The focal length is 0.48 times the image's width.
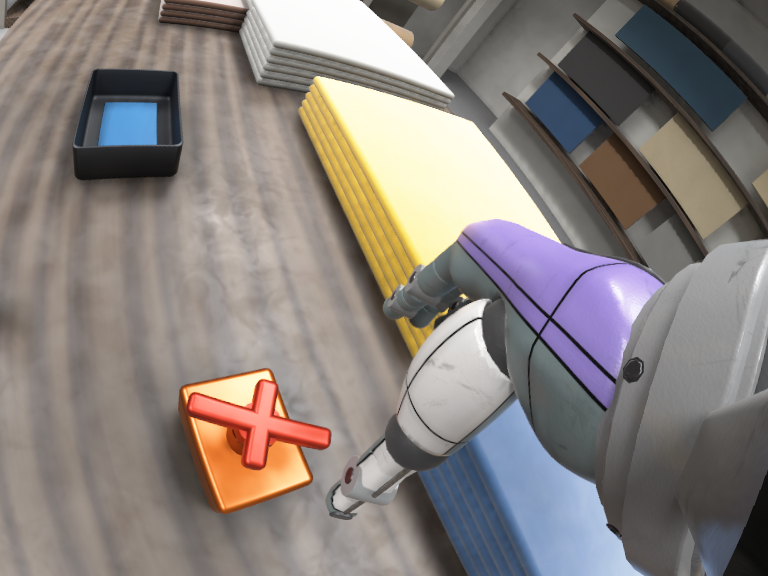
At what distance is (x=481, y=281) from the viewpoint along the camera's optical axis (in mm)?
104

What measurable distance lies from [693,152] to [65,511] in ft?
11.246

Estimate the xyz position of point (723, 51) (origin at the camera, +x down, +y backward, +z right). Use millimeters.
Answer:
(-1799, -1543, 2582)

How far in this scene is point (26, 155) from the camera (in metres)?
0.272

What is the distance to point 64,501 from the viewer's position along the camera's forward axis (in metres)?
0.170

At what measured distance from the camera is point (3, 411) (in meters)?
0.170

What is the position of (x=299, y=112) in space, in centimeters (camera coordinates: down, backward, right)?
(-29.7, -57.0, -14.3)

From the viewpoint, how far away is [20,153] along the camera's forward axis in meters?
0.268

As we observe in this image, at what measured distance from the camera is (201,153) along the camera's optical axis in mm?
421

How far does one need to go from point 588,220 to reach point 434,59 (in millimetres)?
2371

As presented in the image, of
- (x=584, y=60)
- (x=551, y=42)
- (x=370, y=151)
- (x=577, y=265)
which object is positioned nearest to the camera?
(x=577, y=265)

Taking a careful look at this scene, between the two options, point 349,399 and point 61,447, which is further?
point 349,399

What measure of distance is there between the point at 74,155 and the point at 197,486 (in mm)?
347

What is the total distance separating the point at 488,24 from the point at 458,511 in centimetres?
533.0

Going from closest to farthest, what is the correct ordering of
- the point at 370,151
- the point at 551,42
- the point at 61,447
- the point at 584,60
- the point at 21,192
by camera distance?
the point at 61,447 → the point at 21,192 → the point at 370,151 → the point at 584,60 → the point at 551,42

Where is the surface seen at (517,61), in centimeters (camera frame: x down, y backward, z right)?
(-284.2, -385.0, 167.5)

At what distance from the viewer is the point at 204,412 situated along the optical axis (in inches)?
7.15

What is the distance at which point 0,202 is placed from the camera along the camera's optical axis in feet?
0.769

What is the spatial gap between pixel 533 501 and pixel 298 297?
311 mm

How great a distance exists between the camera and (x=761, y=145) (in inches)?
64.97

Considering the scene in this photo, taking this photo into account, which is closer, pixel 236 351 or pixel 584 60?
pixel 236 351

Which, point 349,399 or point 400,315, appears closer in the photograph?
point 400,315

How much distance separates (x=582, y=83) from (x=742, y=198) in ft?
5.550
